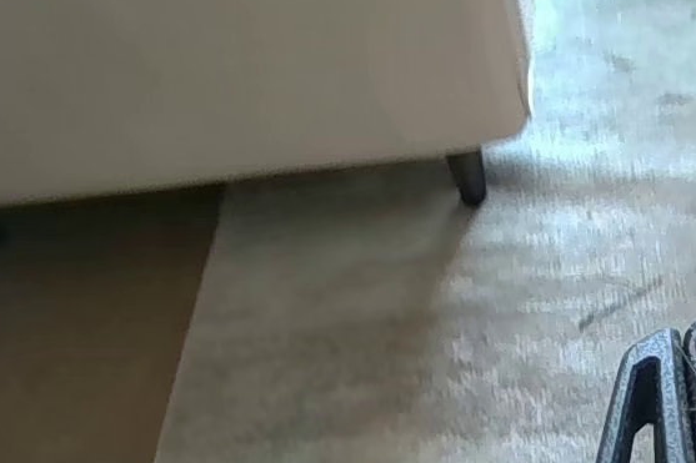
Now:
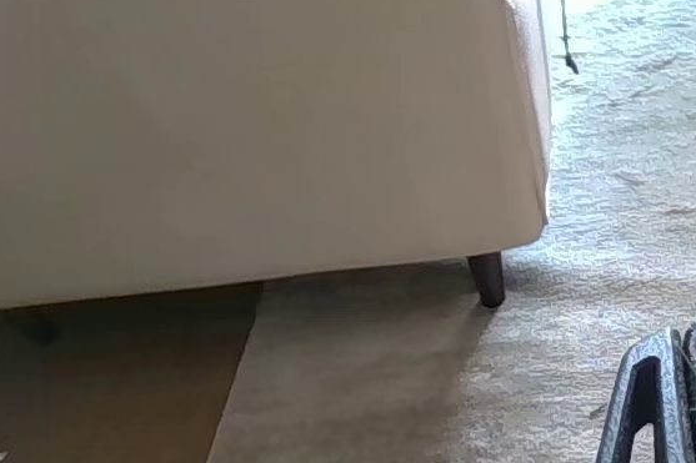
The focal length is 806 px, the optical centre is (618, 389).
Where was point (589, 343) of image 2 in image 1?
[577, 247]
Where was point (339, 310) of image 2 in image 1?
[308, 210]
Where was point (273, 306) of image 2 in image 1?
[237, 205]
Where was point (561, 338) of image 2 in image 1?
[547, 242]
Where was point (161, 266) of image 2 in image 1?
[108, 165]
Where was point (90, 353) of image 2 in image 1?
[43, 258]
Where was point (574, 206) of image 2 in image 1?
[560, 93]
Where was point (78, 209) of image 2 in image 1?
[5, 101]
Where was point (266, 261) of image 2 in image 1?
[223, 159]
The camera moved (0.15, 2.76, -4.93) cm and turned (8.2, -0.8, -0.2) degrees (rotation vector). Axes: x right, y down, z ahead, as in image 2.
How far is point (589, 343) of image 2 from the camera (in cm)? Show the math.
In image 1: (577, 247)
Lens distortion: small
With the camera's turn undone = (577, 247) rotated by (-8.2, 0.8, 0.2) degrees = (589, 364)
Disparity in y = 364 - 343 = 21 px
Pixels from centre = 364 - 389 = -25 px
Depth = (focal length * move down - pixels from centre * move ahead) / disparity = (806 * 2.76 - (-25) * (-4.93)) / 21 = (2224.56 - 123.25) / 21 = 2101.31 / 21 = 100.1 cm
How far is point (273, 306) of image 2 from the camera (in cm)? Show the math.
In image 1: (237, 205)
Lens distortion: small
With the camera's turn undone = (237, 205) rotated by (-8.2, 0.8, 0.2) degrees = (259, 323)
Disparity in y = 323 - 306 = 17 px
Pixels from centre = 323 - 389 = -66 px
Depth = (focal length * move down - pixels from centre * move ahead) / disparity = (806 * 2.76 - (-66) * (-4.93)) / 17 = (2224.56 - 325.38) / 17 = 1899.18 / 17 = 111.7 cm
